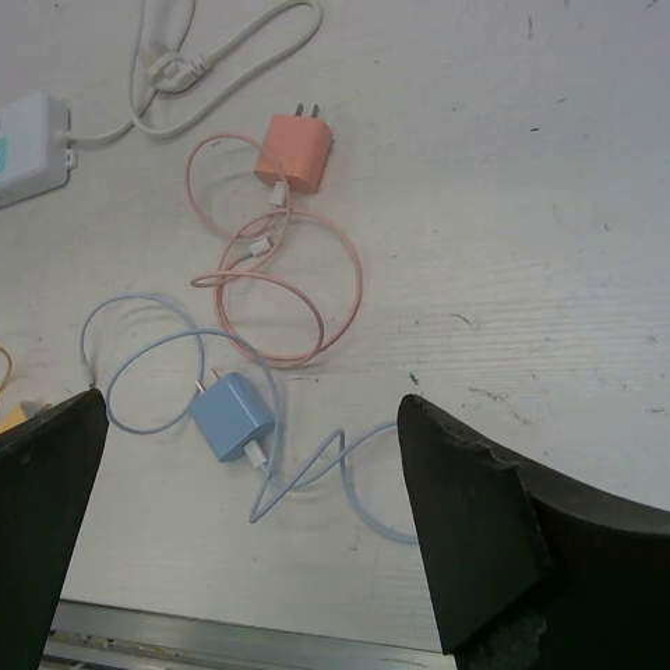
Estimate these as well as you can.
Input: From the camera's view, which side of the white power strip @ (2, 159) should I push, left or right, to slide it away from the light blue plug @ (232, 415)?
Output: right
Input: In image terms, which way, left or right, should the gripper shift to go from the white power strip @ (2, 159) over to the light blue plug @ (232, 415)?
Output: right
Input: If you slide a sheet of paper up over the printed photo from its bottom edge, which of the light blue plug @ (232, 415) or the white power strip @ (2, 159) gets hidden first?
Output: the light blue plug
